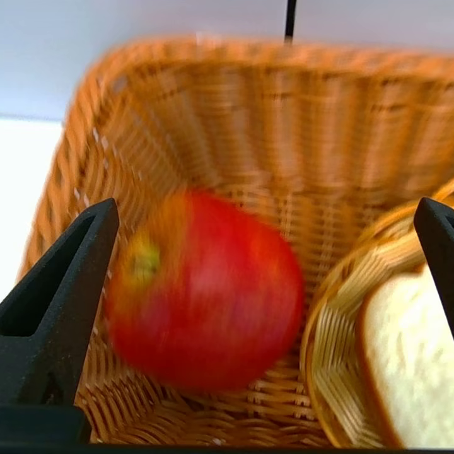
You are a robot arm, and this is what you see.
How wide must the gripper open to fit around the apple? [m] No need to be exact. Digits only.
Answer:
0.07
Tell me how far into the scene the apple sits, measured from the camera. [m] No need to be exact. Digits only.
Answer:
0.14
